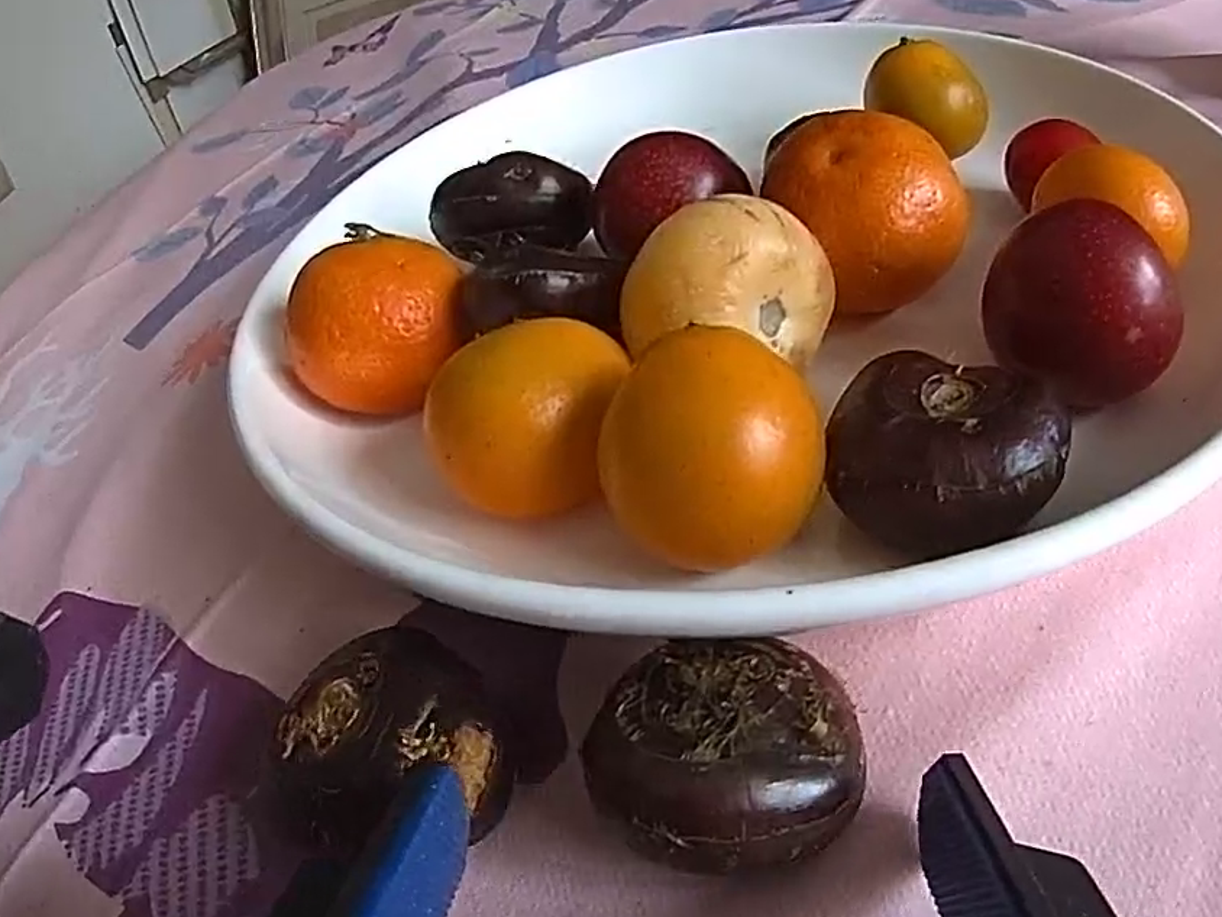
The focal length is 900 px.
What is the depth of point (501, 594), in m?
0.119
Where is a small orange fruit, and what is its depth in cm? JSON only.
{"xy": [710, 438], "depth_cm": 13.1}
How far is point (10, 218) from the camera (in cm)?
95.2
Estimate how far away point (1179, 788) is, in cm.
12.0
